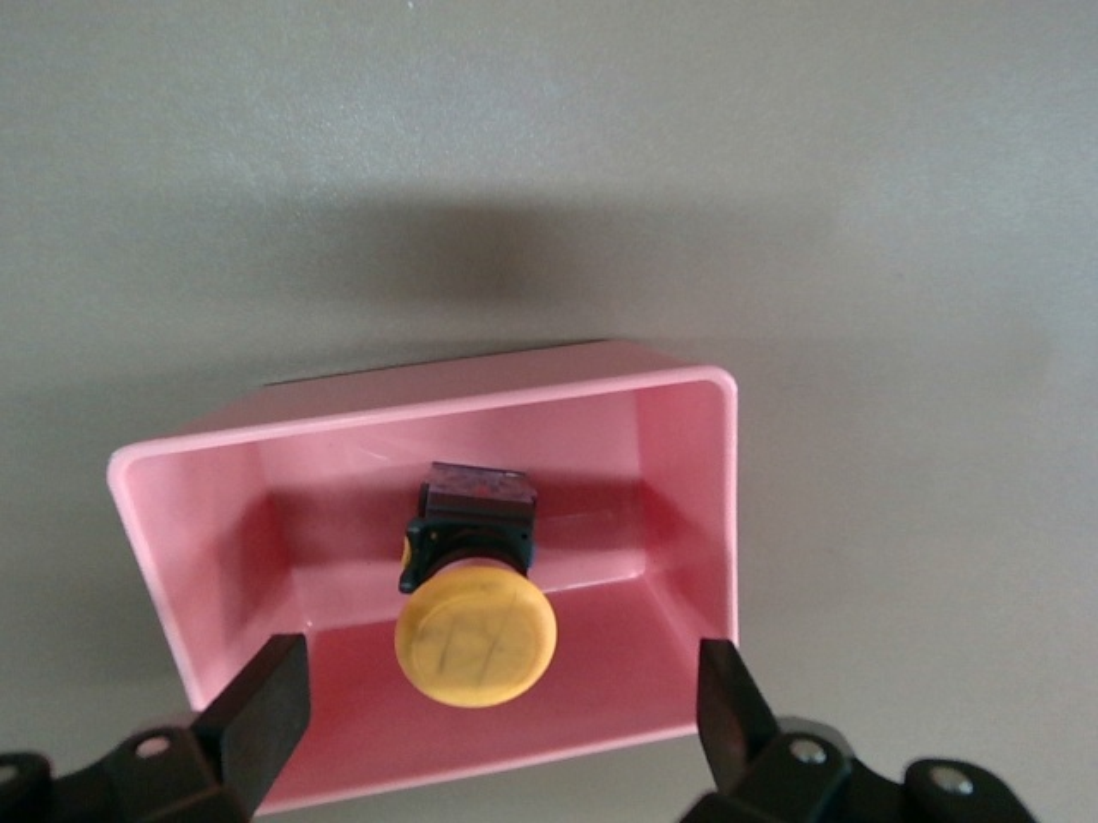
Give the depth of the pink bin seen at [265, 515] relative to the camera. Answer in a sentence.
I'd say 21.5 cm.
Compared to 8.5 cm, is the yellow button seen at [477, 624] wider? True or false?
False
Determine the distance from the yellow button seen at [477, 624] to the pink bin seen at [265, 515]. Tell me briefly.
About 9.7 cm apart.
